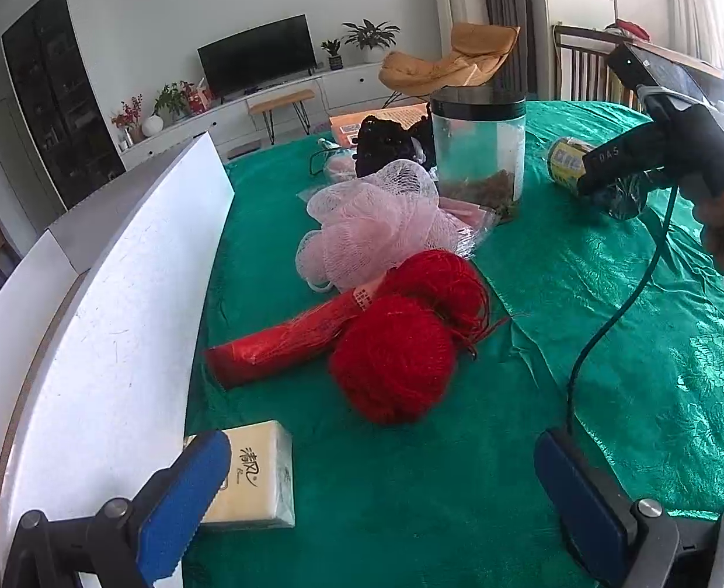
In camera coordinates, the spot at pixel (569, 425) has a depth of 17.0cm.
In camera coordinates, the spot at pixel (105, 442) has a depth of 12.0cm.
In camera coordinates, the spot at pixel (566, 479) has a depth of 7.7cm.
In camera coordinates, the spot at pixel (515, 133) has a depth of 27.5cm.
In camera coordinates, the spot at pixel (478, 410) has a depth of 19.2cm.
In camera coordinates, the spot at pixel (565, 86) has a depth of 198.2cm.
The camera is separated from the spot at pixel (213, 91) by 248.2cm.
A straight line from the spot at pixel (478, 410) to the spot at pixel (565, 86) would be 275.9cm long.
